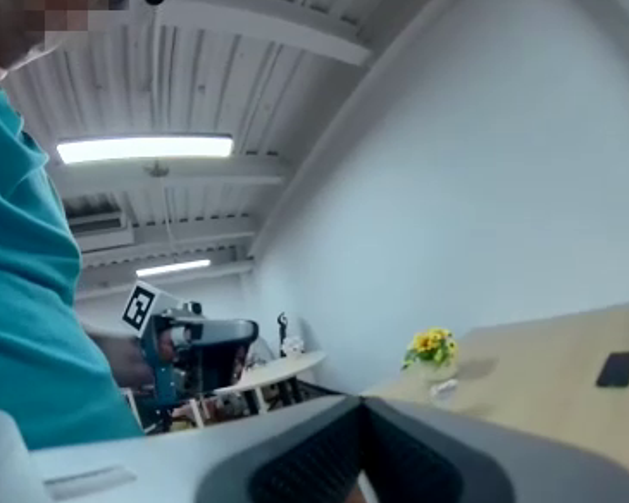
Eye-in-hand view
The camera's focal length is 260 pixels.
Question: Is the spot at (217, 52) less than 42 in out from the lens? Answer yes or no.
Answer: No.

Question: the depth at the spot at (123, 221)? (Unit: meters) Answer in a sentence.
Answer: From the lens, the spot at (123, 221) is about 3.290 m away.

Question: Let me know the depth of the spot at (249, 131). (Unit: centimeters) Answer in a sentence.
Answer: The spot at (249, 131) appears at a camera distance of 262.7 cm.

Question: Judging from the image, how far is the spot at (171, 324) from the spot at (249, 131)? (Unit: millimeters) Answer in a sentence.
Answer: The Euclidean distance from the spot at (171, 324) to the spot at (249, 131) measures 2725 mm.

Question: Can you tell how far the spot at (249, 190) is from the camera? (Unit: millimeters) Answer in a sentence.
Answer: The depth of the spot at (249, 190) is 3868 mm.

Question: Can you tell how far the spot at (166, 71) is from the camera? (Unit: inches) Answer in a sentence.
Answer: The spot at (166, 71) lies at roughly 66.7 in from the camera.

